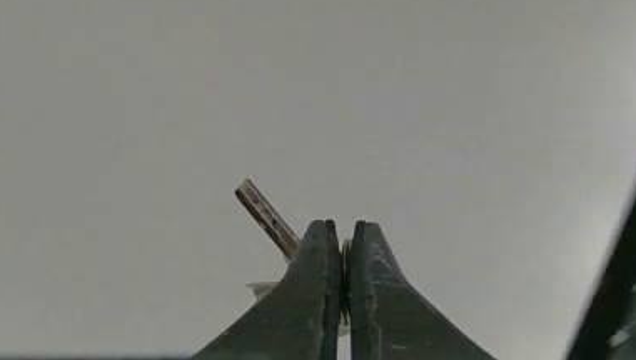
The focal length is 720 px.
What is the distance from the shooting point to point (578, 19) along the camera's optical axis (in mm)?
387

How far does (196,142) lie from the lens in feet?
1.05

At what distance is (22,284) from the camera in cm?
29.6

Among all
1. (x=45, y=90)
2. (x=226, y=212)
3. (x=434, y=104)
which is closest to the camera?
(x=45, y=90)

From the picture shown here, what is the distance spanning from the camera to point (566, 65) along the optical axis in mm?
384

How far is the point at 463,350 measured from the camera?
8.2 centimetres

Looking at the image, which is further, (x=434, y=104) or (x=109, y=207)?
(x=434, y=104)

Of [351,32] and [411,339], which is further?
[351,32]

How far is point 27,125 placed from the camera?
29.7cm

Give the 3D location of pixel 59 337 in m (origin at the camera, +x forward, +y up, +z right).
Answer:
(0.300, -0.064, -0.105)

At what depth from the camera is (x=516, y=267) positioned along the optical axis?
0.37 metres

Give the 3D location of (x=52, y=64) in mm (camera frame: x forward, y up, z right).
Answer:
(300, 48, -109)

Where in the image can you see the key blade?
(267, 217)

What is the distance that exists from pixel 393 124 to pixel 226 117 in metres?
0.08

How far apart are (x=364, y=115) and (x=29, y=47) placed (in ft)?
0.49

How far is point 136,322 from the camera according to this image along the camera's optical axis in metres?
0.31

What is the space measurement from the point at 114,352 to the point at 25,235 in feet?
0.20

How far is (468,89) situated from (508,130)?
3.2cm
